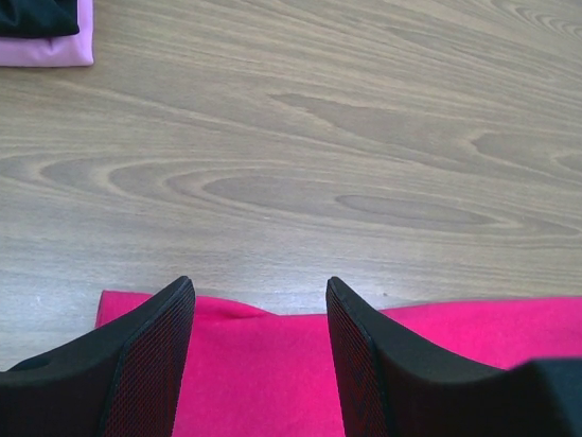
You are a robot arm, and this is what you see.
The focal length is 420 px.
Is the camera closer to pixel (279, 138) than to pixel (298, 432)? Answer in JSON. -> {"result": false}
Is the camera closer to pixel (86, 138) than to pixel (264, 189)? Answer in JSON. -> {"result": true}
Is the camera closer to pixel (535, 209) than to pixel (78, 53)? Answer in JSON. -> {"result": false}
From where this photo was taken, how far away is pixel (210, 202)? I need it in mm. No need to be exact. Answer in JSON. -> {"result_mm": 263}
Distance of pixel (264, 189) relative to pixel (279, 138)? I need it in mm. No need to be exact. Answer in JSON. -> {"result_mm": 41}
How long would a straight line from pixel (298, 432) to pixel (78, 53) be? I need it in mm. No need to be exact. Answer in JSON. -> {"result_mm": 257}
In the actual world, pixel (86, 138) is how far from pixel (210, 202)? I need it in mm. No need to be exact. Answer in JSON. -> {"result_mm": 82}
